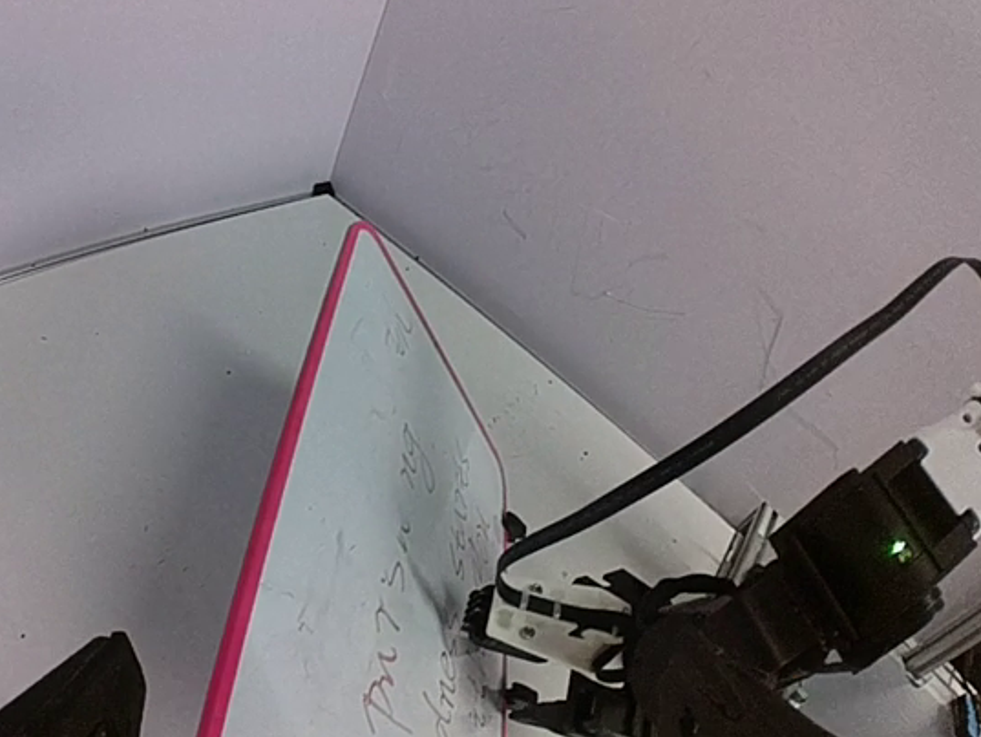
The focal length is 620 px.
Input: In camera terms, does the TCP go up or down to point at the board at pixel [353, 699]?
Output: Down
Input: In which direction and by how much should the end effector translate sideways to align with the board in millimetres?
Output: Left 22 millimeters
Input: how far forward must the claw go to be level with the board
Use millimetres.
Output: 85 millimeters
